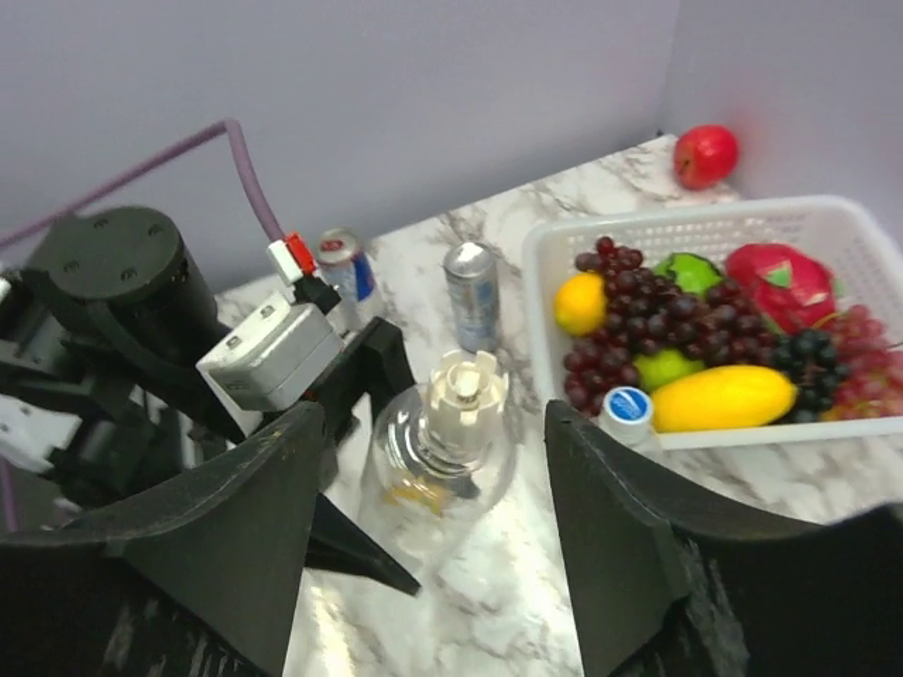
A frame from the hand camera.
> Coming at the pale whitish cap located at <464, 391> from the side opposite the blue-and-white cap located at <625, 408>: is that the left or right in the camera image?
left
> If the blue-and-white cap located at <625, 408> and the pale whitish cap located at <464, 391> swapped places, which way would the blue-and-white cap located at <625, 408> have to move across the image, right or left?
left
